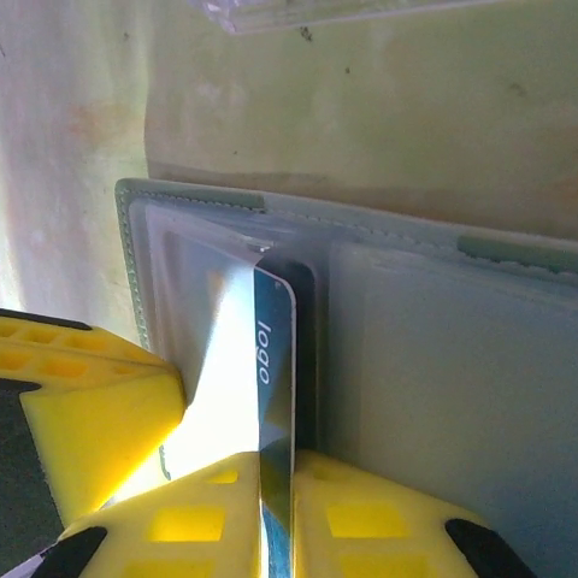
[request] In the wrist cam, what up/down offset separates the end effector's pointing axis from the card holder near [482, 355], in centimeters? A rough figure will do.
[reply] Should be 4 cm up.
[request] Left or right: which way must the jaws travel to line up with the card holder?
[reply] The card holder? right.
